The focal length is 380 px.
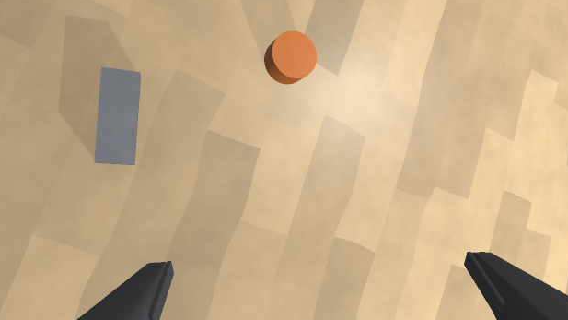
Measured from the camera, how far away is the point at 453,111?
43.4 centimetres

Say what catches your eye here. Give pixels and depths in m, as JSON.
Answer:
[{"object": "block", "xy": [117, 116], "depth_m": 0.293}, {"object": "cylinder", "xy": [290, 57], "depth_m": 0.340}]

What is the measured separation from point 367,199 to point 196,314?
0.650 ft

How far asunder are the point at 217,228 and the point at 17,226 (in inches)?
5.95

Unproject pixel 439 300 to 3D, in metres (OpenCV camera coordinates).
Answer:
(0.174, 0.156, 0.419)

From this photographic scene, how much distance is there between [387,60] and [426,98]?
2.52 inches

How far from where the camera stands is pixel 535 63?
483 millimetres

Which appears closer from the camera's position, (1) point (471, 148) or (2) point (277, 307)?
(2) point (277, 307)

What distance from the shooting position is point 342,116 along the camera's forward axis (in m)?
0.384

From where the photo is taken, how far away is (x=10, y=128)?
0.286 m

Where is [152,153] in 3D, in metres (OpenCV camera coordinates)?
(-0.112, -0.005, 0.320)

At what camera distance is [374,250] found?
0.392 meters

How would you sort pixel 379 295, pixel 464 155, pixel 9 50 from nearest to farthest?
pixel 9 50 → pixel 379 295 → pixel 464 155

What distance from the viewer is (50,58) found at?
0.973ft

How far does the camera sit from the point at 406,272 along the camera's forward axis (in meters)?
0.405

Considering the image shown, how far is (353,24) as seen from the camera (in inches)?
15.43

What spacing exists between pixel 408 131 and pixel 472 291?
0.203 m

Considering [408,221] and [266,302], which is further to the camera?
[408,221]
